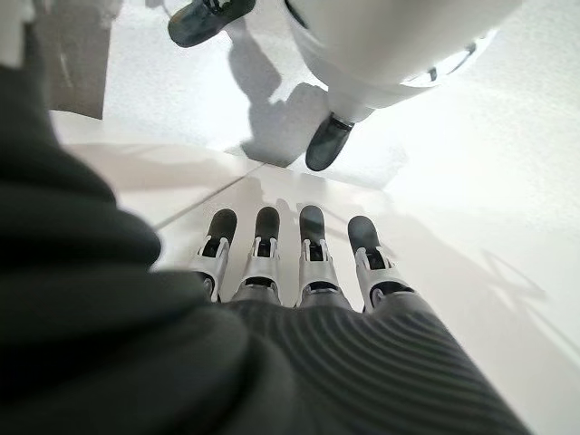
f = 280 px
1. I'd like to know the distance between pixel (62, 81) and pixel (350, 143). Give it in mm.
about 580 mm
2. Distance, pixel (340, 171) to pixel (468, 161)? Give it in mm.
about 240 mm
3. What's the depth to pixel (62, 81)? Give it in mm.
about 575 mm
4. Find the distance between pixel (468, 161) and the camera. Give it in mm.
about 564 mm
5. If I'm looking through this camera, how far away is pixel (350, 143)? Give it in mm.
about 575 mm
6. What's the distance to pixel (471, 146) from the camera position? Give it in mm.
about 557 mm
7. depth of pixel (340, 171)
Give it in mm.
about 590 mm
